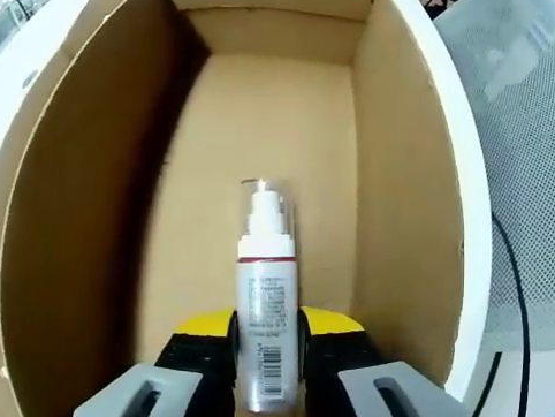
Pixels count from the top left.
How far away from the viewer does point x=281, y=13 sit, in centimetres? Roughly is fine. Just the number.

13

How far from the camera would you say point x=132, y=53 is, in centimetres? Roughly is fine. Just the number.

11

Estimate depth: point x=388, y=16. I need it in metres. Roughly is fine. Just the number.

0.09

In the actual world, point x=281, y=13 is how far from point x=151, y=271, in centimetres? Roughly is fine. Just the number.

19

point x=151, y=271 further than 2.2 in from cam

yes

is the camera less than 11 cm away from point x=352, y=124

no

